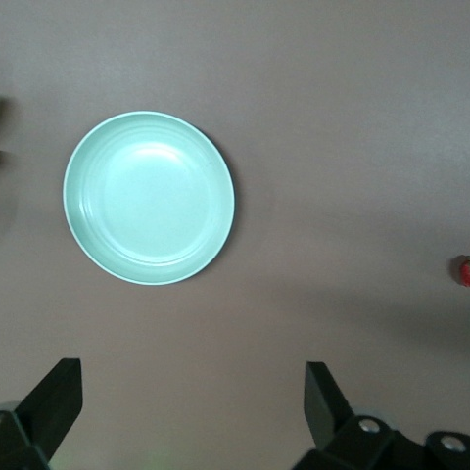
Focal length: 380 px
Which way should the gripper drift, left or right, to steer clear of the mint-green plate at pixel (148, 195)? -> Right
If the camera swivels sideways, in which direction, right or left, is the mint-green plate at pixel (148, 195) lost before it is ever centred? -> Right
